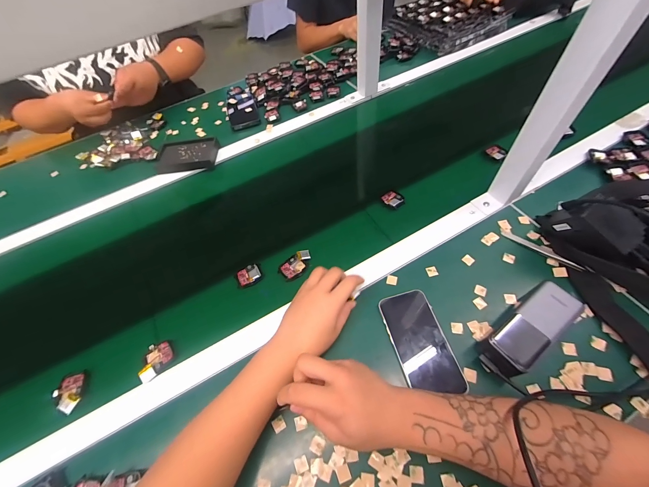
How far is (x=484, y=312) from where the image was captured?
41.2 centimetres

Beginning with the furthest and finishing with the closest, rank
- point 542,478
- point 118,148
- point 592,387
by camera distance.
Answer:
point 118,148, point 592,387, point 542,478

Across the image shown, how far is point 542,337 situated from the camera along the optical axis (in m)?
0.343

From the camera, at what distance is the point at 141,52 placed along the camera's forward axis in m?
0.781

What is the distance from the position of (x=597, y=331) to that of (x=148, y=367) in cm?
63.3

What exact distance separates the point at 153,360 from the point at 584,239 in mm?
653

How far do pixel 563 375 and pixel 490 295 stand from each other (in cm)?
12.5

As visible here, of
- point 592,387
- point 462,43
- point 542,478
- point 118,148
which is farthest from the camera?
point 462,43

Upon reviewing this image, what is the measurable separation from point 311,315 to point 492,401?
0.733 feet

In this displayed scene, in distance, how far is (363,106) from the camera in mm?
807

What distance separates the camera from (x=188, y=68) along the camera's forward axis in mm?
864

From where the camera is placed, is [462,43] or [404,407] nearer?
[404,407]

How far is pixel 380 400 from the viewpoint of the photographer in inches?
11.70

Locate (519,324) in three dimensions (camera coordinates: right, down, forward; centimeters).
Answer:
(24.4, 10.1, 34.9)

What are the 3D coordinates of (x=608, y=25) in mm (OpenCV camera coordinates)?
(294, -225, 289)

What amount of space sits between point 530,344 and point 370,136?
27.95 inches

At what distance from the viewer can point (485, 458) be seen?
276 mm

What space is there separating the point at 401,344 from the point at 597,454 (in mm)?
202

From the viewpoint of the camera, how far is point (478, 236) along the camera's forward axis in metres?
0.480

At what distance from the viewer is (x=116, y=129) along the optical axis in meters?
0.742

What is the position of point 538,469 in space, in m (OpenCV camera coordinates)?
(0.202, 0.213, 0.263)

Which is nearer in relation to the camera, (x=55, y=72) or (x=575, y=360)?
(x=575, y=360)

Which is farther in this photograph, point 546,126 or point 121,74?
point 121,74
